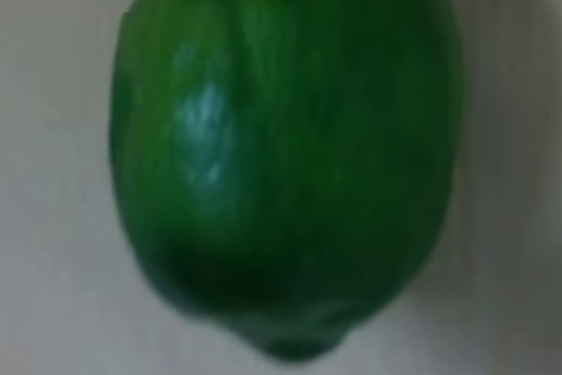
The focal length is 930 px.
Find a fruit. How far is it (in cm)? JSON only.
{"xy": [286, 103], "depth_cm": 13.7}
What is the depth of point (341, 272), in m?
0.15
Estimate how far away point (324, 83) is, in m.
0.14
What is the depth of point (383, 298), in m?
0.15
